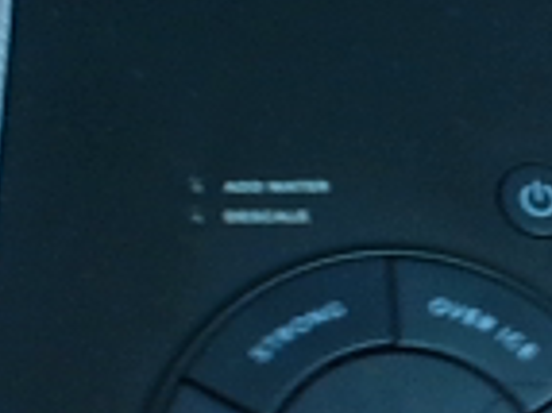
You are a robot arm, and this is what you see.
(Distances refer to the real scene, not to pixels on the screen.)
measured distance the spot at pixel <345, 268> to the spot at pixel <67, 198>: 4.0 centimetres
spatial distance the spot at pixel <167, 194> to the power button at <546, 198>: 5.5 centimetres
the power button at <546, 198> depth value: 17.2 centimetres
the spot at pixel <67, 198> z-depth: 16.6 centimetres
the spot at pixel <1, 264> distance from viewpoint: 16.2 centimetres
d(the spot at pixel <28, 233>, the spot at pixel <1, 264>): 0.6 centimetres
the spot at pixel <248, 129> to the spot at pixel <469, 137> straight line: 3.3 centimetres
